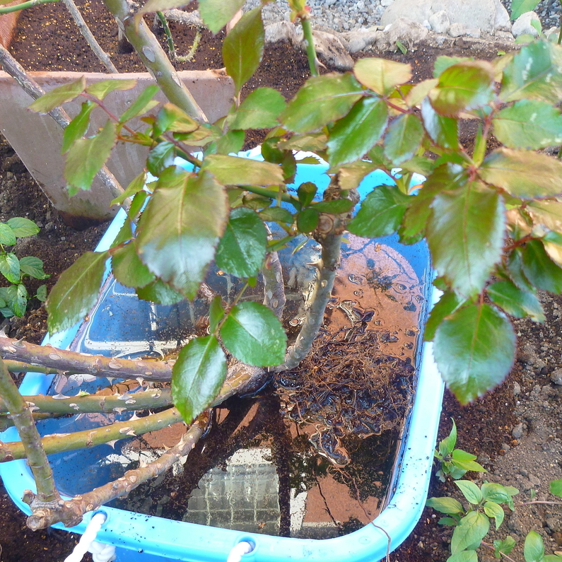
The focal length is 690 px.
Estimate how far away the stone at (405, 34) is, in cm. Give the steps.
Edges: (377, 35), (426, 35)
True size ≈ 10.3 cm
Apparent size = 426 - 377 = 49 px
Distance from the camera = focal length · true size / apparent size = 690 · 10.3 / 49 = 145.0 cm
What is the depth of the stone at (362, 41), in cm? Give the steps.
Edges: (343, 37), (377, 26)
True size ≈ 7.8 cm
Apparent size = √((377 - 343)² + (37 - 26)²) = 36 px
Distance from the camera = focal length · true size / apparent size = 690 · 7.8 / 36 = 149.5 cm
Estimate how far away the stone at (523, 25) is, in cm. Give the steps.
Edges: (512, 24), (539, 24)
True size ≈ 7.3 cm
Apparent size = 539 - 512 = 27 px
Distance from the camera = focal length · true size / apparent size = 690 · 7.3 / 27 = 186.6 cm
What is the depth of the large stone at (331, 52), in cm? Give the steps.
Edges: (320, 30), (340, 71)
True size ≈ 9.3 cm
Apparent size = √((340 - 320)² + (71 - 30)²) = 46 px
Distance from the camera = focal length · true size / apparent size = 690 · 9.3 / 46 = 139.5 cm
